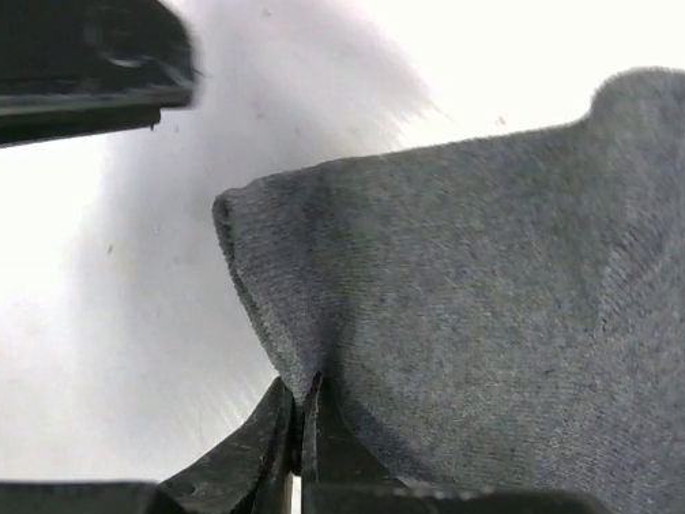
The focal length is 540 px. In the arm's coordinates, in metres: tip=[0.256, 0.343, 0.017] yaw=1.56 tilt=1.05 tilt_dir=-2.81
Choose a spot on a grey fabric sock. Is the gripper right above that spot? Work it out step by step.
Grey fabric sock: at (519, 306)
Where the gripper would land: (312, 390)
Gap right in the picture ≈ 0.057 m
Gap up in the picture ≈ 0.021 m
Picture right, in the arm's axes = (cos(yaw), sin(yaw)) = (cos(1.56), sin(1.56)) = (0.011, 1.000)
Picture up, in the arm's axes = (-sin(yaw), cos(yaw)) = (-1.000, 0.011)
Move = gap right × picture right + gap up × picture up = 0.057 × (0.011, 1.000) + 0.021 × (-1.000, 0.011) = (-0.020, 0.057) m
New position = tip + move = (0.256, 0.343) + (-0.020, 0.057) = (0.236, 0.400) m
Length of the move = √((-0.020)² + 0.057²) = 0.060 m
Lined up (within 0.02 m)? 0.060 ≥ 0.02, so no
